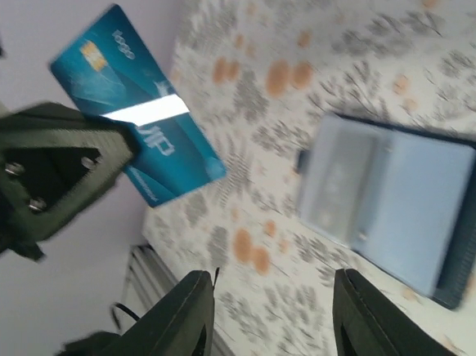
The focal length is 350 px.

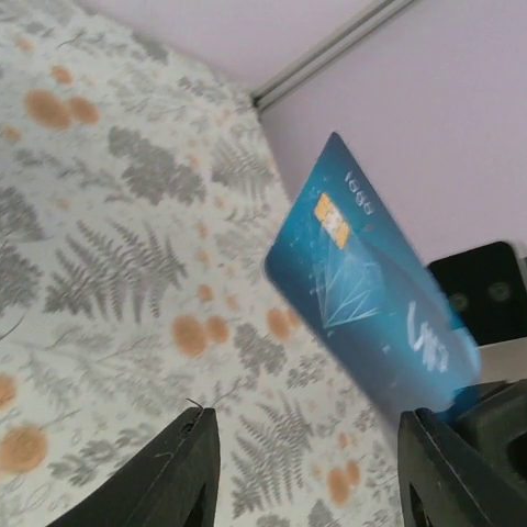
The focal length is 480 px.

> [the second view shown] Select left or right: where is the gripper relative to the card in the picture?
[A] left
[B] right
[A]
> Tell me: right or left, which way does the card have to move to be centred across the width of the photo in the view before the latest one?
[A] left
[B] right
[B]
